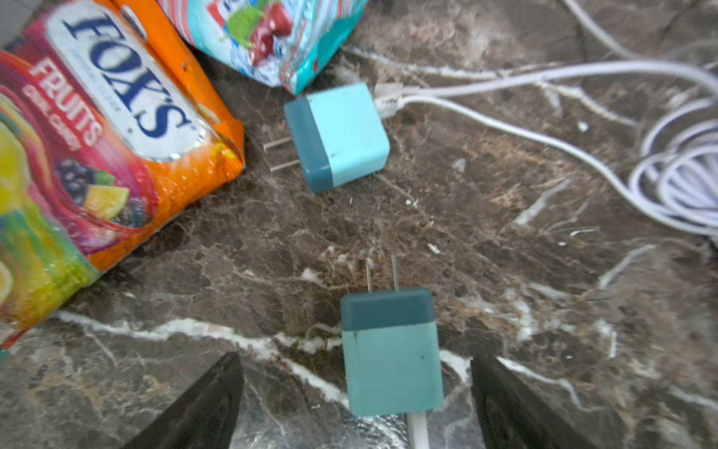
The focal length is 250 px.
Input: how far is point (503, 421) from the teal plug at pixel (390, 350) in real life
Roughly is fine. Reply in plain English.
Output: The teal plug at pixel (390, 350) and point (503, 421) sit about 4 cm from each other.
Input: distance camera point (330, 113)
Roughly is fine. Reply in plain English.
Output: Seen from the camera, point (330, 113) lies at a depth of 12 cm.
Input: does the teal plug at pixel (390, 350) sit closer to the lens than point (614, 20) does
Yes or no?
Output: yes
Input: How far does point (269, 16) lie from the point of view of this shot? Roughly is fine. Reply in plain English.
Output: Point (269, 16) lies at roughly 13 cm from the camera.
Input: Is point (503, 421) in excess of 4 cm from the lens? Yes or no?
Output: yes
